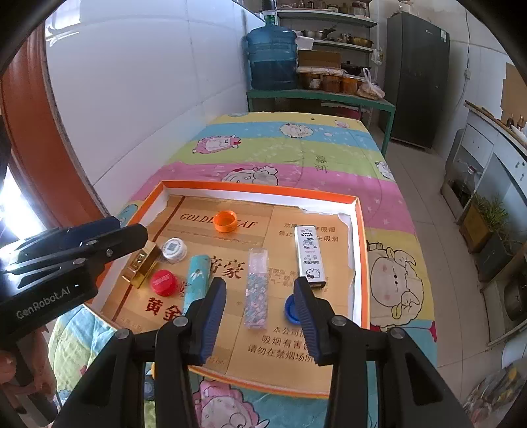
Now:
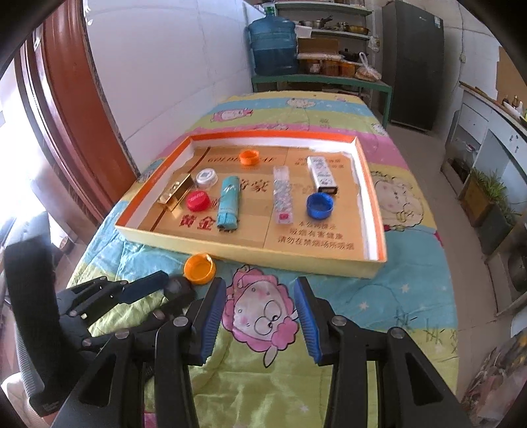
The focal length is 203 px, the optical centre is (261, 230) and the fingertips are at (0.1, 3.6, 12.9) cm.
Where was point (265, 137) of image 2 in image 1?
[248, 192]
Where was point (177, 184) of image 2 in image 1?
[143, 257]
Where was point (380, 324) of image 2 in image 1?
out of view
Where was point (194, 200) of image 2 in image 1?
[159, 284]
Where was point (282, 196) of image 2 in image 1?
[255, 300]
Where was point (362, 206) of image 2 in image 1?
[353, 302]
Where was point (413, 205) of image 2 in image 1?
[414, 292]
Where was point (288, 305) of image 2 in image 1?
[253, 418]
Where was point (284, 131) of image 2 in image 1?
[271, 184]
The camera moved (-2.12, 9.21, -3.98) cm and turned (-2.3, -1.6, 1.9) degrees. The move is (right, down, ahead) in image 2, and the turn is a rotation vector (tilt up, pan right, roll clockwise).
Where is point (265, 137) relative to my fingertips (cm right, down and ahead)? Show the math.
In image 1: (248, 192)
Lens distortion: too large to triangulate
Estimated depth: about 31.4 cm
Right of the camera: about 0.8 cm
Down from the camera: about -15.5 cm
Offset = (right, down, depth) - fingertips = (0.8, -15.5, 31.4) - (0.1, 3.6, 12.9) = (0.7, -19.1, 18.5) cm
Is that point where the fingertips would close? no
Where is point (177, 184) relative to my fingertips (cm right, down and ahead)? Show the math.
In image 1: (143, 257)
Lens distortion: too large to triangulate
Estimated depth: about 26.1 cm
Right of the camera: about -11.7 cm
Down from the camera: about -6.3 cm
Offset = (right, down, depth) - fingertips = (-11.7, -6.3, 26.1) - (0.1, 3.6, 12.9) = (-11.8, -9.9, 13.2) cm
Is that point where the fingertips would close? no
